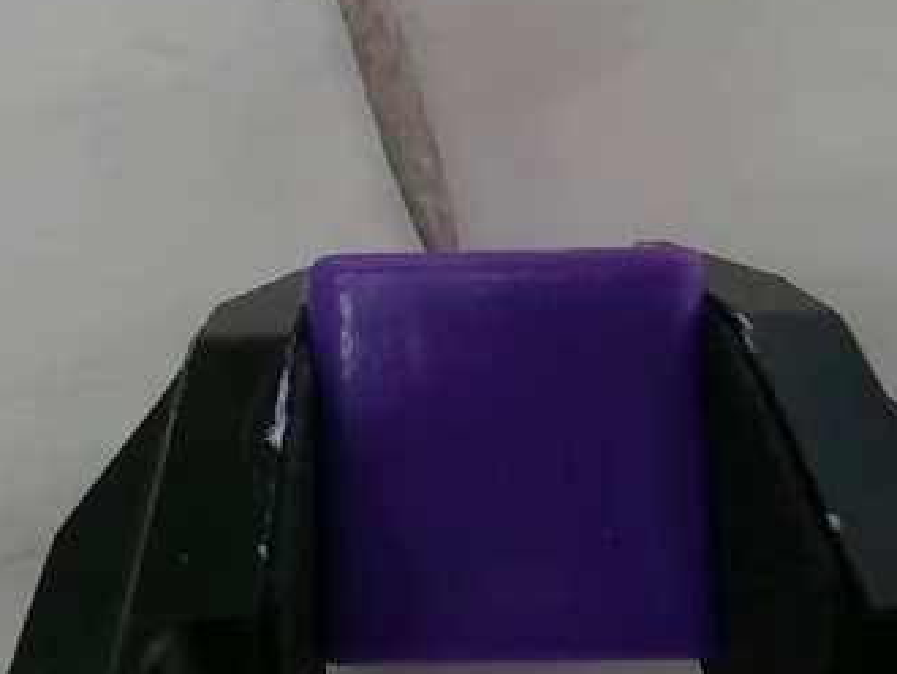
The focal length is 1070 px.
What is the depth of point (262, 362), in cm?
7.5
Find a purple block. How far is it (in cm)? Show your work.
Location: (506, 398)
Edge pixels: (504, 254), (516, 659)
Size in the image = √((516 − 504)² + (659 − 254)²) = 405 px
Real size ≈ 2.9 cm
Depth = focal length × real size / size in the image = 1070 × 2.9 / 405 = 7.7 cm
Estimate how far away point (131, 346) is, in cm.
10.2
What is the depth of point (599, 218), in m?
0.10
